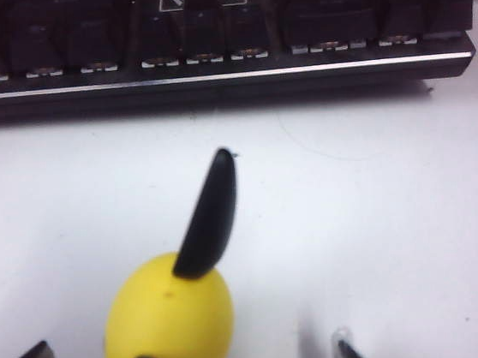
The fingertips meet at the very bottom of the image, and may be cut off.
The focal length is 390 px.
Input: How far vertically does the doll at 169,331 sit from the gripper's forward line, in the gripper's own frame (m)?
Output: Up 0.017 m.
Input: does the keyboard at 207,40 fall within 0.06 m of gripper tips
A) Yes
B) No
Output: B)
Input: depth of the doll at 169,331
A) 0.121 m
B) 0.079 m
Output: B)
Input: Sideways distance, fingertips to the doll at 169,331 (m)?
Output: Left 0.003 m.
